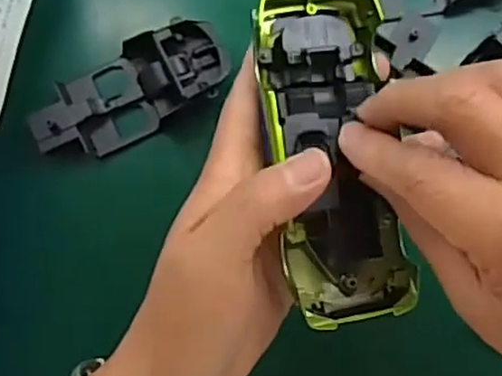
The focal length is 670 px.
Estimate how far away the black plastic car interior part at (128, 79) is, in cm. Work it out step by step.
Endpoints: (37, 147), (217, 38)
True span ≈ 10.6 cm
Apparent span = √((217 - 37)² + (147 - 38)²) = 210 px
Distance = focal length · true span / apparent span = 670 · 10.6 / 210 = 33.8 cm
